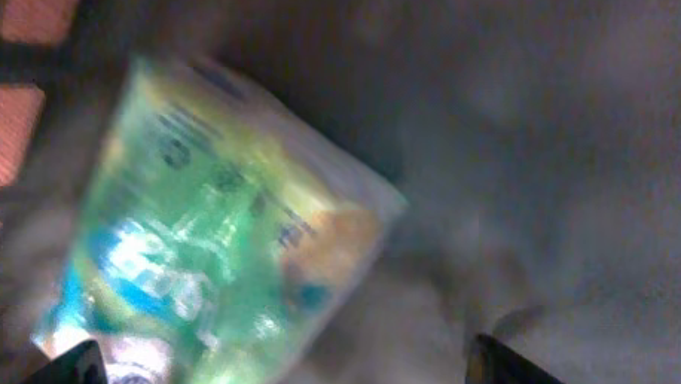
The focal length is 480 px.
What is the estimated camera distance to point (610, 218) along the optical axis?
0.093 metres

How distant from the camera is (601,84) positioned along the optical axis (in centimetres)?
8.8

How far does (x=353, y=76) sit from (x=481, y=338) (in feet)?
0.184

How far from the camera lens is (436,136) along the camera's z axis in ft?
0.316

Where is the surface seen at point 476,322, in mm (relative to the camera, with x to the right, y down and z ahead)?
(28, 27, 103)

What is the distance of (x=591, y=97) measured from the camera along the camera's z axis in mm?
89

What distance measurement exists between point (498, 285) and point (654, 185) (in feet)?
0.106

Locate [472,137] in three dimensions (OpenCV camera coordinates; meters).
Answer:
(0.025, -0.010, 0.095)

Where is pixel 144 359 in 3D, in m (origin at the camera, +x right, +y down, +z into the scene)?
(-0.039, 0.034, 0.093)

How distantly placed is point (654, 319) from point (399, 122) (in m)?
0.059

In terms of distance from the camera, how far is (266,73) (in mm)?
101

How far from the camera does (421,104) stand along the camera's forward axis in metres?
0.096

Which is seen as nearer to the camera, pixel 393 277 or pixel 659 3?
pixel 659 3

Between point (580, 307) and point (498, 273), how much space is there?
0.052ft

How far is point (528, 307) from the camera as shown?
0.100 meters

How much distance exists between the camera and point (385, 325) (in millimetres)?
109

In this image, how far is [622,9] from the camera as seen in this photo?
0.277 feet

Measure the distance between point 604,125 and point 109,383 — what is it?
0.353 ft

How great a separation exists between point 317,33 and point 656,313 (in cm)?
8.3
